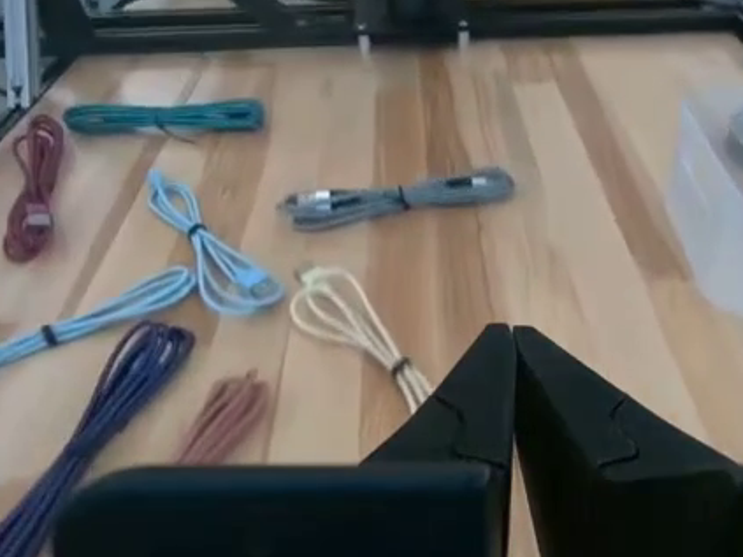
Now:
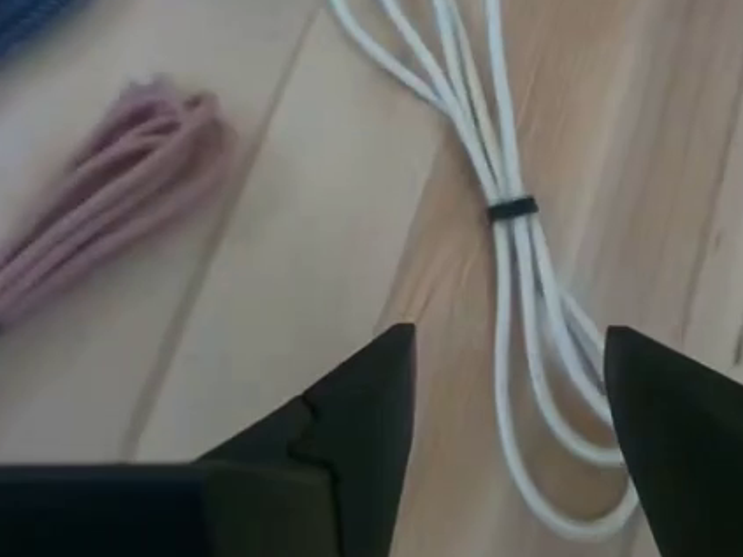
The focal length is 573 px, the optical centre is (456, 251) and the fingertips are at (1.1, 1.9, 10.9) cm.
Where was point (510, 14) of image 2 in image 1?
[373, 300]
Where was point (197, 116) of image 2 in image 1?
[250, 381]
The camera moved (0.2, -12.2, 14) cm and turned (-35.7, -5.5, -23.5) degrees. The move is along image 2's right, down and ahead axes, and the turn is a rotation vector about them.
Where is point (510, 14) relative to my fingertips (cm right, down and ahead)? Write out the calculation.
Same point in image 1: (373, 300)
Lens distortion: small
With the camera's turn undone = (373, 300) rotated by (35.7, 5.5, 23.5) degrees = (488, -112)
Parallax in y = -112 − 14 = -126 px
Pixels from centre = -112 − 251 = -363 px
Depth = (focal length × move down − pixels from centre × move ahead) / parallax = (573 × (-12.2) − (-363) × 14) / (-126) = (-6990.6 − (-5082)) / (-126) = -1908.6 / (-126) = 15.1 cm
Right of the camera = (x − centre x) × depth / focal length = (510 − 456) × 15.1 / 573 = 1.4 cm
Down from the camera = (y − centre y) × depth / focal length = (14 − 251) × 15.1 / 573 = -6.2 cm
From the fingertips = (right, down, depth) − fingertips = (1.4, -6.2, 15.1) − (1.1, 1.9, 10.9) = (0.3, -8.1, 4.2) cm
Would the fingertips close on that exact spot? no
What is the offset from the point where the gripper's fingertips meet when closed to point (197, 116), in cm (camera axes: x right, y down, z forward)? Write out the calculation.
Same point in image 1: (250, 381)
Lens distortion: small
With the camera's turn undone = (250, 381) rotated by (35.7, 5.5, 23.5) degrees = (334, -72)
Parallax in y = -72 − 116 = -188 px
Pixels from centre = -72 − 251 = -323 px
Depth = (focal length × move down − pixels from centre × move ahead) / parallax = (573 × (-12.2) − (-323) × 14) / (-188) = (-6990.6 − (-4522)) / (-188) = -2468.6 / (-188) = 13.1 cm
Right of the camera = (x − centre x) × depth / focal length = (197 − 456) × 13.1 / 573 = -5.9 cm
Down from the camera = (y − centre y) × depth / focal length = (116 − 251) × 13.1 / 573 = -3.1 cm
From the fingertips = (right, down, depth) − fingertips = (-5.9, -3.1, 13.1) − (1.1, 1.9, 10.9) = (-7.0, -5.0, 2.2) cm
Would the fingertips close on that exact spot? no
